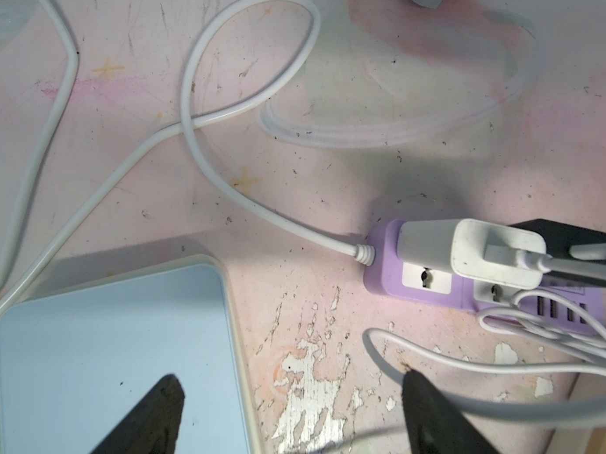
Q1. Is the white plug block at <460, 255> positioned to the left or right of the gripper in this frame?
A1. right

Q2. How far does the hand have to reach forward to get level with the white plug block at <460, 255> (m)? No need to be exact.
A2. 0.05

